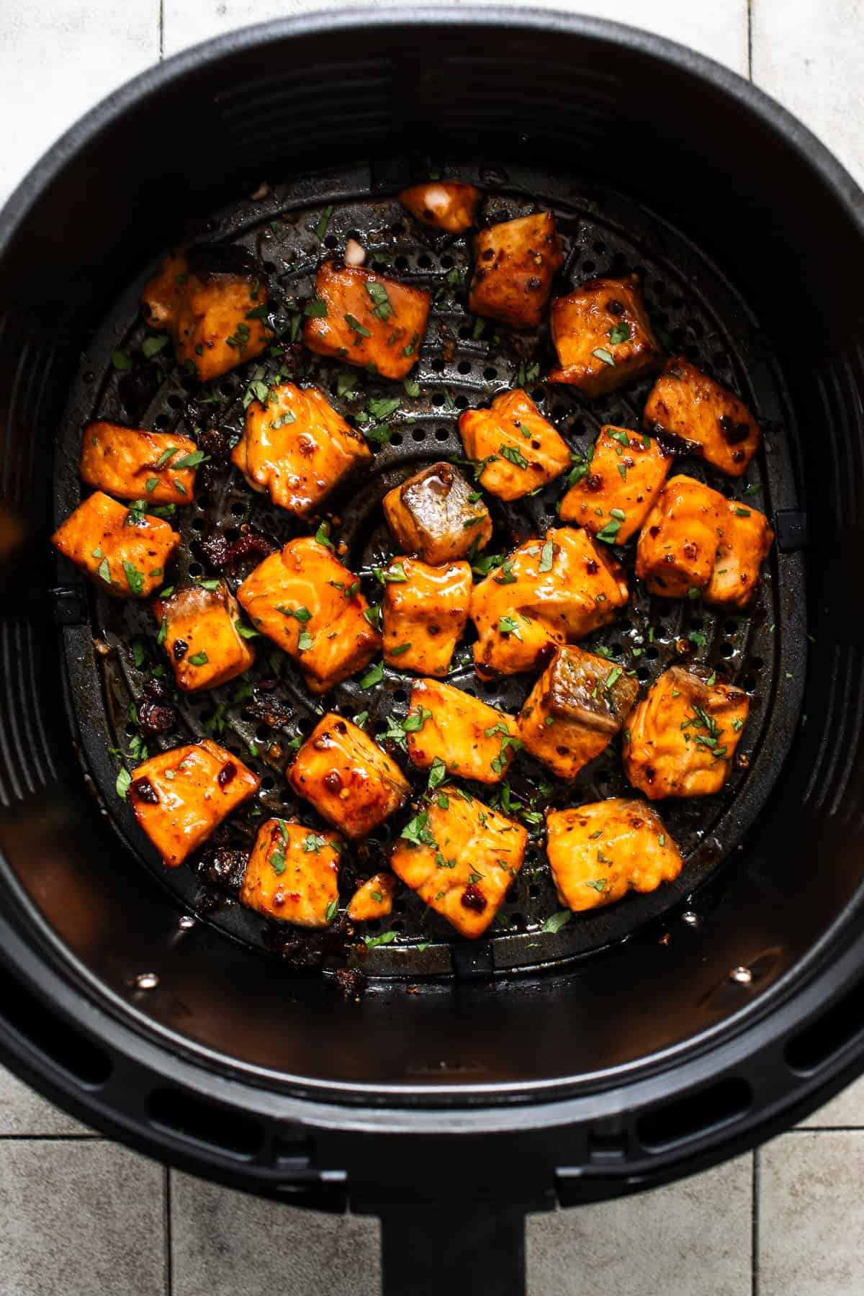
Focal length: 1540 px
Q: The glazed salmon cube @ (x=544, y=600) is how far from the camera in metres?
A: 0.387 m.
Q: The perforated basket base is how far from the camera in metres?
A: 0.404 m.
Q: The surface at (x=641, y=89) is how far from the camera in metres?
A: 0.359 m.
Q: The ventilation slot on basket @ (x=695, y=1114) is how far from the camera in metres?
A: 0.347 m.
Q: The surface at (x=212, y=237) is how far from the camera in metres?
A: 0.396 m.
